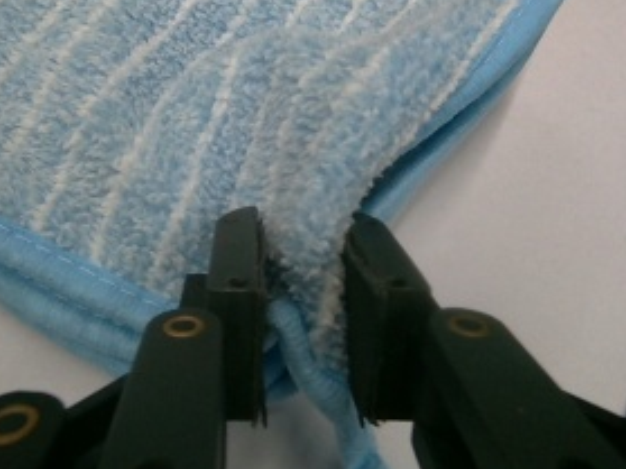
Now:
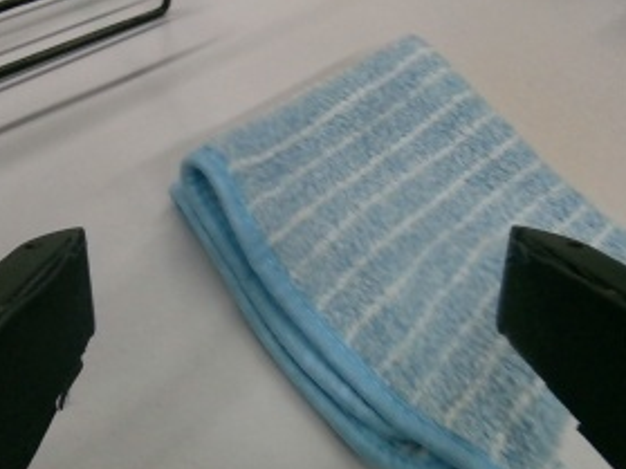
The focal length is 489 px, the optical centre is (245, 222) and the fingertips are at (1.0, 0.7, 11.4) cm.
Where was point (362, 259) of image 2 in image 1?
[74, 134]
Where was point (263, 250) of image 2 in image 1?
out of view
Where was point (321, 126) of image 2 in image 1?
out of view
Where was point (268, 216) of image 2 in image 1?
out of view
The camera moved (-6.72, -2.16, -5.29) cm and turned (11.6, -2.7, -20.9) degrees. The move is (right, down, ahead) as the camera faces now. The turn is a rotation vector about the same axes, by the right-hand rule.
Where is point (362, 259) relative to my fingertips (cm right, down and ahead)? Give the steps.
In image 1: (74, 134)
Lens distortion: small
Corrected for the turn = (74, 134) rotated by (-11.6, 2.7, 20.9) degrees = (126, 184)
Parallax in x = 126 − 362 = -236 px
Pixels from centre = 126 − 245 = -119 px
Depth = (focal length × move right − pixels from centre × move ahead) / parallax = (489 × (-6.72) − (-119) × (-5.29)) / (-236) = (-3286.08 − 629.51) / (-236) = -3915.59 / (-236) = 16.6 cm
Right of the camera = (x − centre x) × depth / focal length = (362 − 245) × 16.6 / 489 = 4.0 cm
Down from the camera = (y − centre y) × depth / focal length = (259 − 222) × 16.6 / 489 = 1.3 cm
Offset = (right, down, depth) − fingertips = (4.0, 1.3, 16.6) − (1.0, 0.7, 11.4) = (3.0, 0.6, 5.2) cm
Between the fingers? no
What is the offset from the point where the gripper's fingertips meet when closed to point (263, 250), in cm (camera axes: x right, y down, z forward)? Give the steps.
In image 1: out of view, so can't triangulate
Estimated depth ≈ 16.1 cm
Right of the camera = (x − centre x) × depth / focal length = (263 − 245) × 16.1 / 489 = 0.6 cm
Down from the camera = (y − centre y) × depth / focal length = (250 − 222) × 16.1 / 489 = 0.9 cm
Offset = (right, down, depth) − fingertips = (0.6, 0.9, 16.1) − (1.0, 0.7, 11.4) = (-0.4, 0.2, 4.7) cm
Between the fingers? no
